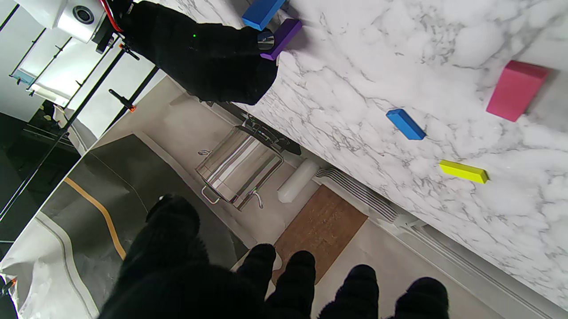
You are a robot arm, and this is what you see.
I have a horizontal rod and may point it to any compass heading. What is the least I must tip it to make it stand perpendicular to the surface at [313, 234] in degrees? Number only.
4
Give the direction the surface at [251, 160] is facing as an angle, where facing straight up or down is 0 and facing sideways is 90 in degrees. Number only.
81
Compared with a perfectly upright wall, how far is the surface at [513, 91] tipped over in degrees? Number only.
86
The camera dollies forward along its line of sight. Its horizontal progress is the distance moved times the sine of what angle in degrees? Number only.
85
